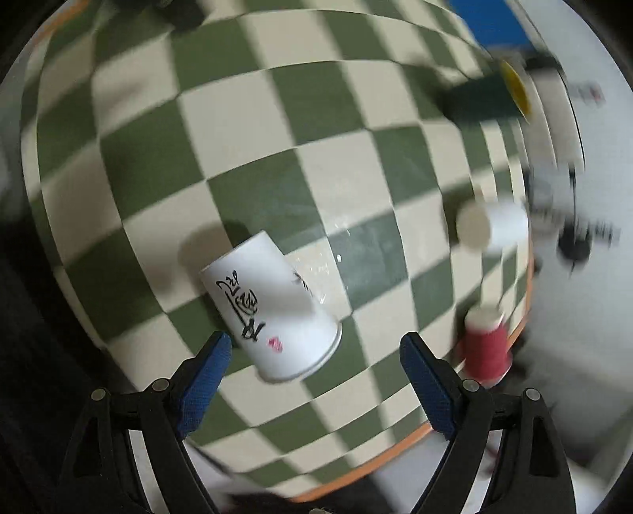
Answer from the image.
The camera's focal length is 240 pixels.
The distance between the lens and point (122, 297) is 147 millimeters.
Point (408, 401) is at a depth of 316 millimeters.
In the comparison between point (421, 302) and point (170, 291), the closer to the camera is point (170, 291).
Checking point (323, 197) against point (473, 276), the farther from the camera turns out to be point (473, 276).
